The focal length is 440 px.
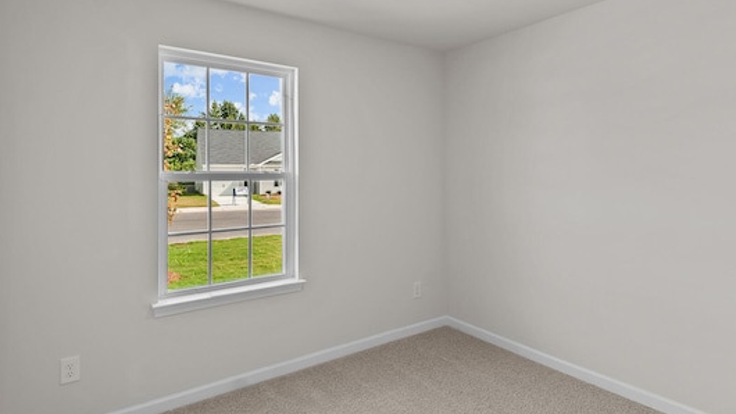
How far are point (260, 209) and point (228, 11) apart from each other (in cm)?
128

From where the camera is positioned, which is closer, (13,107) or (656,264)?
(13,107)

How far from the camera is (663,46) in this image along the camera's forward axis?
2575 millimetres

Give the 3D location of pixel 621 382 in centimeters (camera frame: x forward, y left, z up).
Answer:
(285, -157, -109)

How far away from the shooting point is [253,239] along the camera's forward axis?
2.96m

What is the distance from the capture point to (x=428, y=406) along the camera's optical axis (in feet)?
8.74

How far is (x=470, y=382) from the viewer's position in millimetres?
2966

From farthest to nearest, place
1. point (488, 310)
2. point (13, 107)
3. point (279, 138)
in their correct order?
1. point (488, 310)
2. point (279, 138)
3. point (13, 107)

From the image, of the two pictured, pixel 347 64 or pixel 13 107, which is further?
pixel 347 64

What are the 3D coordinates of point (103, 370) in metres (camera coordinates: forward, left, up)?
(2.33, 1.43, -0.88)

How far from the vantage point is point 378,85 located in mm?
3461

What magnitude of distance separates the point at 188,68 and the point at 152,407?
200cm

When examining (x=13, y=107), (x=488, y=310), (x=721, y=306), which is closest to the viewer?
(x=13, y=107)

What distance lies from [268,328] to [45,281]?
133 cm

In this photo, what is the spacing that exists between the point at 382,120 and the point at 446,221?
1126 millimetres

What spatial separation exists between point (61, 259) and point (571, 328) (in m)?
3.15

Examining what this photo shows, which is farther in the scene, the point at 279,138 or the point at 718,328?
the point at 279,138

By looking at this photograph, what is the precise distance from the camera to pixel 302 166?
308 cm

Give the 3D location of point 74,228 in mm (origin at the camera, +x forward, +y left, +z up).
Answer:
(2216, 1529, -111)

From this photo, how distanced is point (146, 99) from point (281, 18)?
107 cm

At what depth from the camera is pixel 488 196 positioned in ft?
11.9

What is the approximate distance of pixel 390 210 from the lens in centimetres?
360

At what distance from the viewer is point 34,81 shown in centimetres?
208
